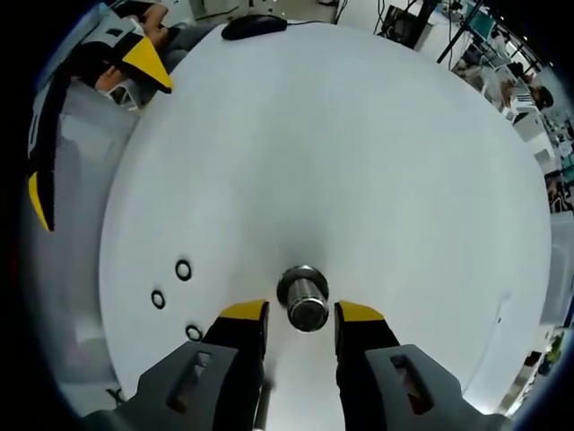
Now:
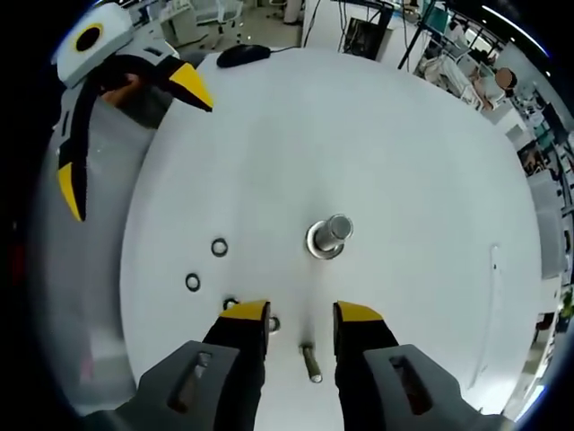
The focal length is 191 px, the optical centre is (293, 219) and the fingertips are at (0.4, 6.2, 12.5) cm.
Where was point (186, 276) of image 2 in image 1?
[151, 292]
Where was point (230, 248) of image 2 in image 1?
[196, 270]
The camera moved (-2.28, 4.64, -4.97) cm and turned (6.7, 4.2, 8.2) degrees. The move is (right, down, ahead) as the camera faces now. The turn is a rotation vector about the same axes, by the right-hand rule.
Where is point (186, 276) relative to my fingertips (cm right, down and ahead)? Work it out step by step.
Same point in image 1: (151, 292)
Lens distortion: too large to triangulate
Estimated depth: about 16.8 cm
Right of the camera: about -11.1 cm
Down from the camera: about 5.8 cm
Offset = (right, down, depth) - fingertips = (-11.1, 5.8, 16.8) - (0.4, 6.2, 12.5) = (-11.5, -0.4, 4.3) cm
Is that point where the fingertips would close? no
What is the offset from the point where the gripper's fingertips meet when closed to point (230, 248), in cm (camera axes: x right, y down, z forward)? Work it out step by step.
Same point in image 1: (196, 270)
Lens distortion: too large to triangulate
Estimated depth: about 17.9 cm
Right of the camera: about -6.2 cm
Down from the camera: about 2.8 cm
Offset = (right, down, depth) - fingertips = (-6.2, 2.8, 17.9) - (0.4, 6.2, 12.5) = (-6.6, -3.4, 5.4) cm
Is that point where the fingertips would close? no
